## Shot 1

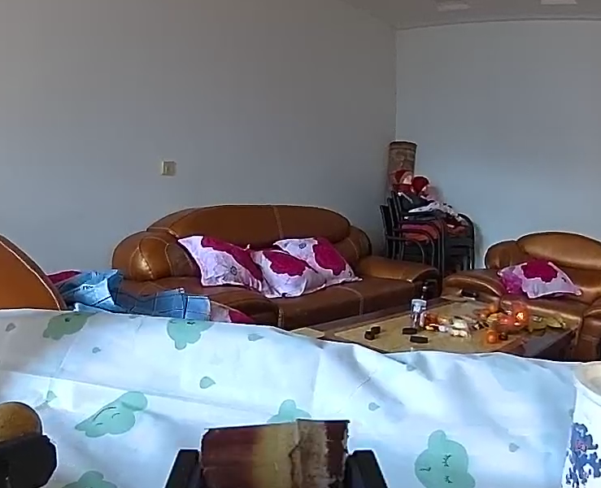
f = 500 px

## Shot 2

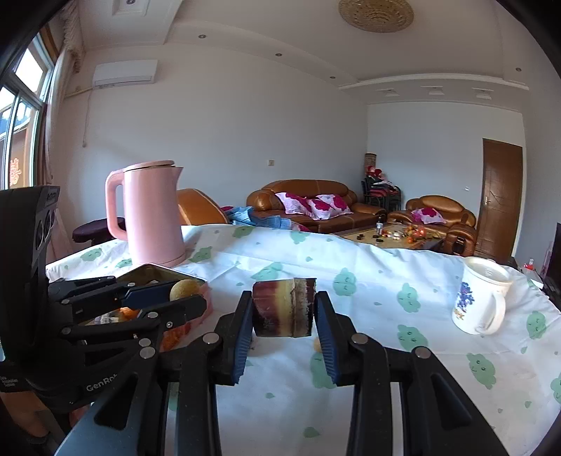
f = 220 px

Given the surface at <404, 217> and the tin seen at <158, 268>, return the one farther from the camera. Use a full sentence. Between the surface at <404, 217> and the tin seen at <158, 268>, the one lying at greater depth is the surface at <404, 217>.
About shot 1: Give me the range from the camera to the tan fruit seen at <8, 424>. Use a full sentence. The distance between the lens and the tan fruit seen at <8, 424> is 0.14 m.
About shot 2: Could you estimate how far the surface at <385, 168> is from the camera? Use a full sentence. Measured from the camera, the surface at <385, 168> is 4.02 m away.
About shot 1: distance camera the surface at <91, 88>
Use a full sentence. The surface at <91, 88> has a depth from the camera of 2.62 m.
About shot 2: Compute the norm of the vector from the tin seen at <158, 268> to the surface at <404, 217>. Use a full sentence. Measured in 3D, the distance from the tin seen at <158, 268> to the surface at <404, 217> is 3.39 m.
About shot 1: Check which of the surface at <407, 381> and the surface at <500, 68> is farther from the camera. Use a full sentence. Between the surface at <407, 381> and the surface at <500, 68>, the more distant from the lens is the surface at <500, 68>.
